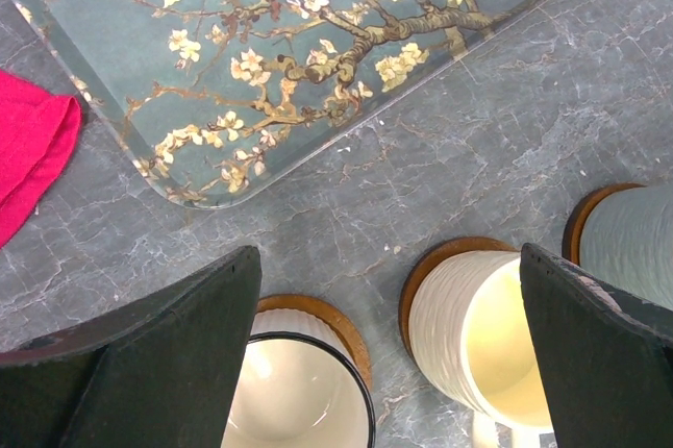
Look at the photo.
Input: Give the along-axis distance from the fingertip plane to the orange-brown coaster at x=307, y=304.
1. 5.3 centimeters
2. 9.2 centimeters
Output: 1
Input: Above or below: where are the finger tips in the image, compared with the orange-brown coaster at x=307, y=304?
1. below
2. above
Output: 2
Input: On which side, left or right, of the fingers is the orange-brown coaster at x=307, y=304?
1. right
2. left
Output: 2
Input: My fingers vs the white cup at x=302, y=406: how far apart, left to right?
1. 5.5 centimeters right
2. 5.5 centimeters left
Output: 2
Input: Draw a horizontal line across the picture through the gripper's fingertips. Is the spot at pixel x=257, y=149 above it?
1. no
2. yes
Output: 2
